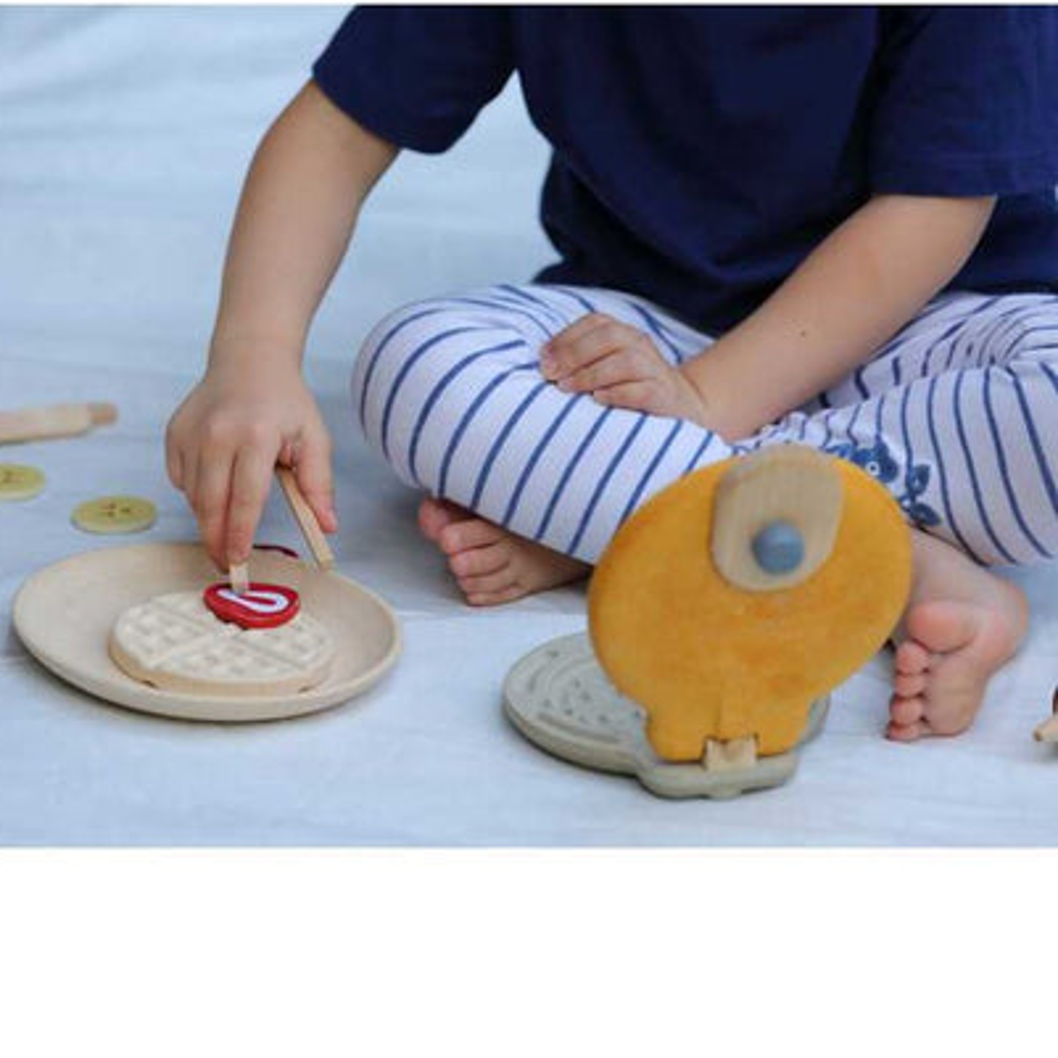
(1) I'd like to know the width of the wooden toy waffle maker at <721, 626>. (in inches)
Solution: 4.5 in
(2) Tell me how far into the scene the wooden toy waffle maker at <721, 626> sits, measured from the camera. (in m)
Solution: 1.295 m
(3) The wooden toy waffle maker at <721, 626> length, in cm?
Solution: 17.0 cm
